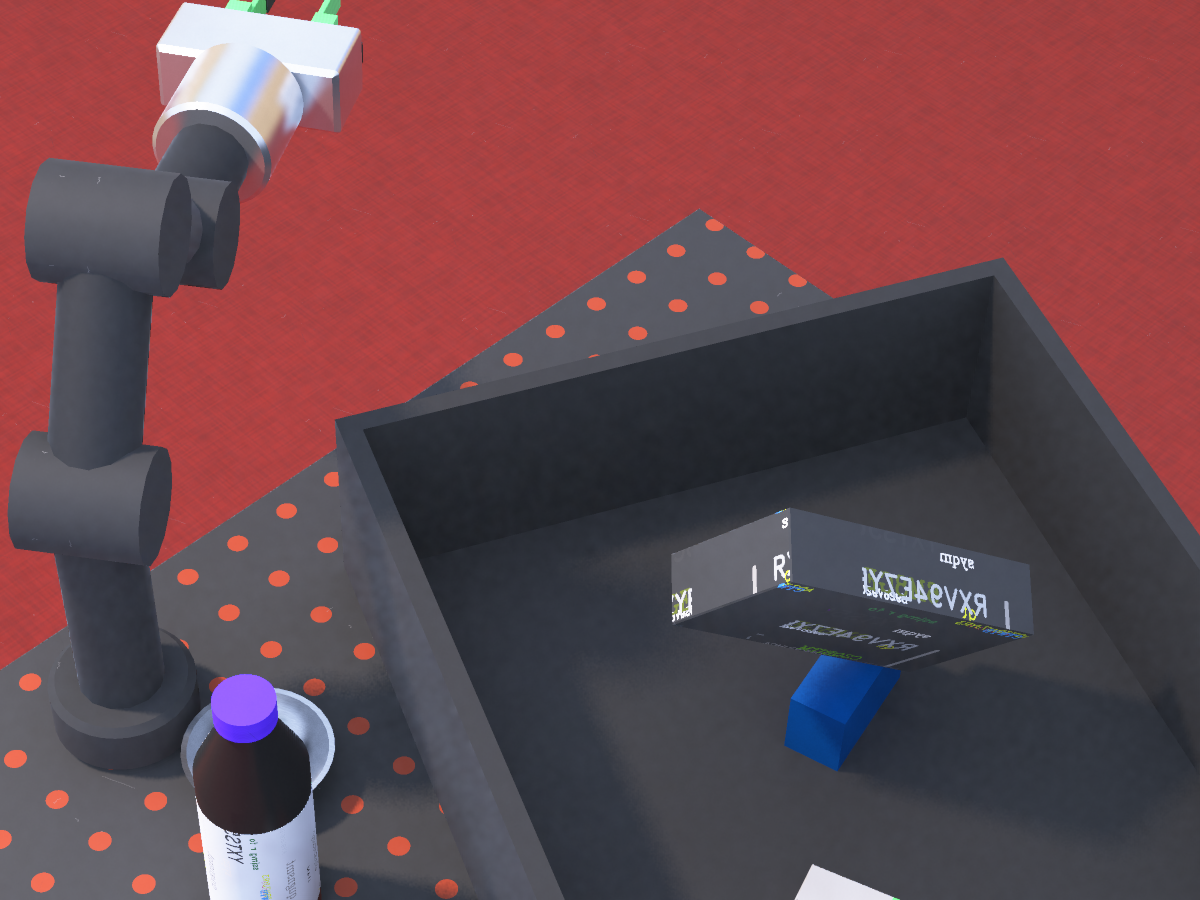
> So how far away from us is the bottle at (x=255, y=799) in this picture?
3.9 ft
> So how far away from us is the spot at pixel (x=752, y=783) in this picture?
4.4 ft
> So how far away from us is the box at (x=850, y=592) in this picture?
4.0 ft
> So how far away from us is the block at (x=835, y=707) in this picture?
4.4 ft
